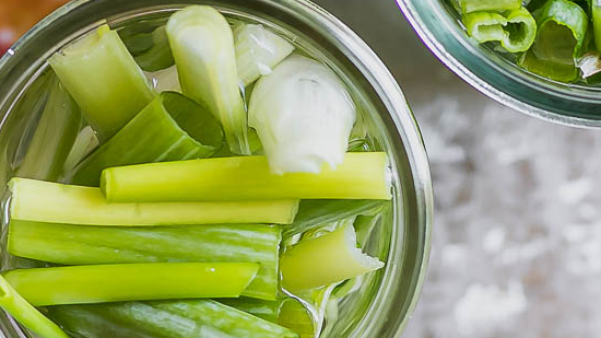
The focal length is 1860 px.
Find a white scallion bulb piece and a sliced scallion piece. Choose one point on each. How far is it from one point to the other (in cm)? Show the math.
White scallion bulb piece: at (302, 116), depth ≈ 31.9 cm
Sliced scallion piece: at (103, 79), depth ≈ 32.4 cm
Difference in the image plane ≈ 3.6 cm
Depth difference = 32.4 − 31.9 = 0.5 cm
Total distance = √(difference in the image plane² + depth difference²) = √(3.6² + 0.5²) = 3.6 cm
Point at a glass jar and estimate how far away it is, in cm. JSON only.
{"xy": [0, 152], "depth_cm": 33.8}
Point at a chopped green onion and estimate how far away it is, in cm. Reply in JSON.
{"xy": [245, 182], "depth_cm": 31.9}
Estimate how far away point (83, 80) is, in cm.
32.4
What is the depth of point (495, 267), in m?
0.393
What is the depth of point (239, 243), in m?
0.318
